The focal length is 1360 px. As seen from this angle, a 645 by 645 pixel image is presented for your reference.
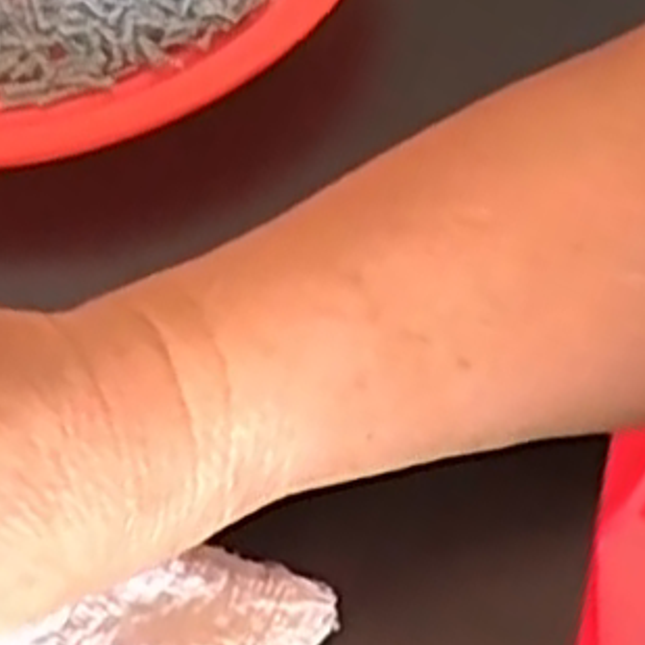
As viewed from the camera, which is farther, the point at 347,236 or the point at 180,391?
the point at 347,236

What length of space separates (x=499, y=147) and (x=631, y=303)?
0.04 meters

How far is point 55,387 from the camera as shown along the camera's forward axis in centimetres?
21.9

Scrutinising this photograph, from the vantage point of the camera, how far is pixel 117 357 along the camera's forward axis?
0.23 m

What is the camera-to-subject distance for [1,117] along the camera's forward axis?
36.3 cm

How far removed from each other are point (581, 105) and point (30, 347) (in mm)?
133

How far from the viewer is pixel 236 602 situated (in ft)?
0.90

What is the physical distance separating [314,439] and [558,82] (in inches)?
4.04

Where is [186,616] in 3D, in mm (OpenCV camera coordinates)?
(-27, 57, 269)

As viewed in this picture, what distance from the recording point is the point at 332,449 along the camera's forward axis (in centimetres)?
25.6

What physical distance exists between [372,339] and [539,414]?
4.7cm

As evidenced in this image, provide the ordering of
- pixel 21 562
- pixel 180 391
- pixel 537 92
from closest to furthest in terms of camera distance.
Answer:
pixel 21 562
pixel 180 391
pixel 537 92

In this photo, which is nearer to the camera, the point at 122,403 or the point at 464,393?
the point at 122,403

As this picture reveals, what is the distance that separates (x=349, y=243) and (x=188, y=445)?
0.06m

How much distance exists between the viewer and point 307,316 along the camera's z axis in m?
0.25

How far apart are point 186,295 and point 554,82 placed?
10.2 cm

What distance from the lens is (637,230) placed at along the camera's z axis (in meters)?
0.28

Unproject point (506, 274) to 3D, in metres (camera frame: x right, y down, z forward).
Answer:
(0.036, -0.010, 0.273)

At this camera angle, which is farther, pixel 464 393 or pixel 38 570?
pixel 464 393

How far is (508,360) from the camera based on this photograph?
272mm

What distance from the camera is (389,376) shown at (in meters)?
0.26

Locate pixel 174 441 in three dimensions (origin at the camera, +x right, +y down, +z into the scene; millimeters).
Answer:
(-25, 20, 232)

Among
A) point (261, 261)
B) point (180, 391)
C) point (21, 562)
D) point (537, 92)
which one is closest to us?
point (21, 562)
